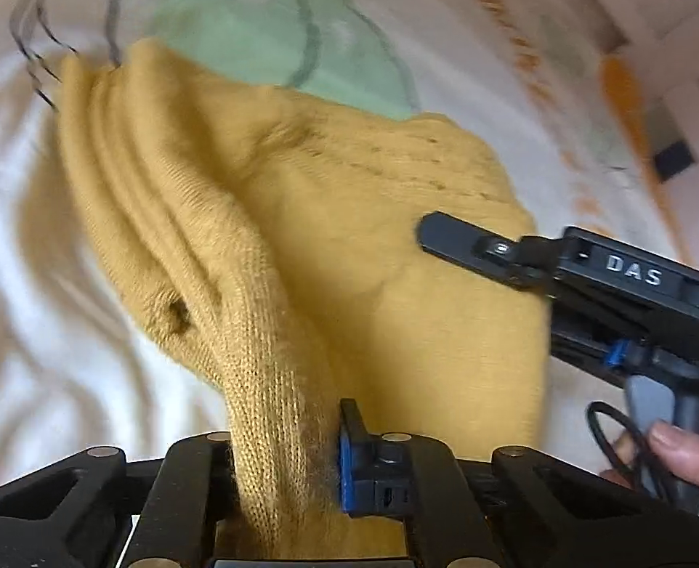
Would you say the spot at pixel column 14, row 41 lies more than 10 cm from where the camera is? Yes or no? Yes.
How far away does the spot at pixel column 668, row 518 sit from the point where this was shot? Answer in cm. 6.7 cm.
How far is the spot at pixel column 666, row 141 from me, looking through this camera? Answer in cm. 104.6 cm.
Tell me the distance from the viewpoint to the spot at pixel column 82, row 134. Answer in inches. 6.5 in.
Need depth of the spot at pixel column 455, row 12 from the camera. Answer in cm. 58.3 cm.
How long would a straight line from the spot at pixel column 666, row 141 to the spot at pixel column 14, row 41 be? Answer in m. 1.242 m.
